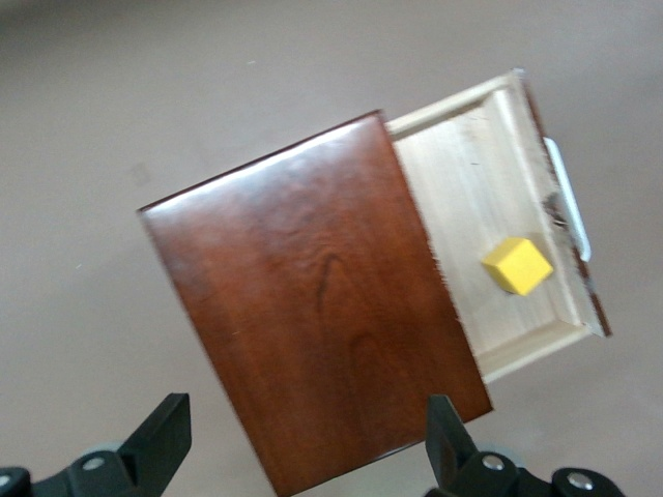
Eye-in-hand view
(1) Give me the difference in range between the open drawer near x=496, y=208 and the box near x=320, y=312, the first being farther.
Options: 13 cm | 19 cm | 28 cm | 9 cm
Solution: 9 cm
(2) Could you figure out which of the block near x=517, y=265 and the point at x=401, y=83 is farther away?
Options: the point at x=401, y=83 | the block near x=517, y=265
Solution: the point at x=401, y=83
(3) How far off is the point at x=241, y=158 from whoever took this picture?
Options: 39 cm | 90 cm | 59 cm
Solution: 59 cm
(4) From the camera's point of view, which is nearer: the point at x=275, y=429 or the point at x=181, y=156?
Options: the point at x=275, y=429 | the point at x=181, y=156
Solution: the point at x=275, y=429
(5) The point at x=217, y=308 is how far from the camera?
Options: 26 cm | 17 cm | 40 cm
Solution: 40 cm
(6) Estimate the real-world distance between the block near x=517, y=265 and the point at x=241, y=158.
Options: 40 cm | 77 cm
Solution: 40 cm
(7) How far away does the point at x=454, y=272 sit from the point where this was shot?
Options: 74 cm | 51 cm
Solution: 51 cm
